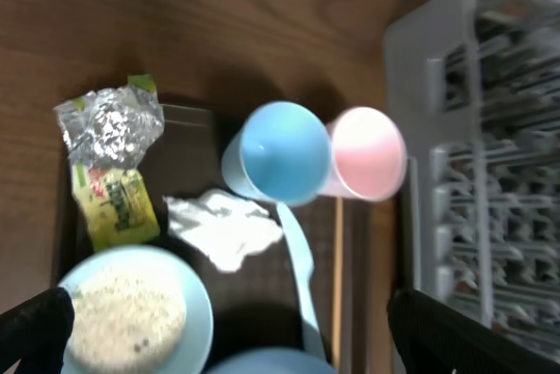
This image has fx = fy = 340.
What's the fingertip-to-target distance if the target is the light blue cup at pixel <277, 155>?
22 centimeters
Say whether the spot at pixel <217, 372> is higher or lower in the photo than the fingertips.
lower
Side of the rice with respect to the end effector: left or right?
left
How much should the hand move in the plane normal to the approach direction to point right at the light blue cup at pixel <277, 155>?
right: 4 centimeters, then down: 4 centimeters
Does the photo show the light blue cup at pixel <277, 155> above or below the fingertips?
above
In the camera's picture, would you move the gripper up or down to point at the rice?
down
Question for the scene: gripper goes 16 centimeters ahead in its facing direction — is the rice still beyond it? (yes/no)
no
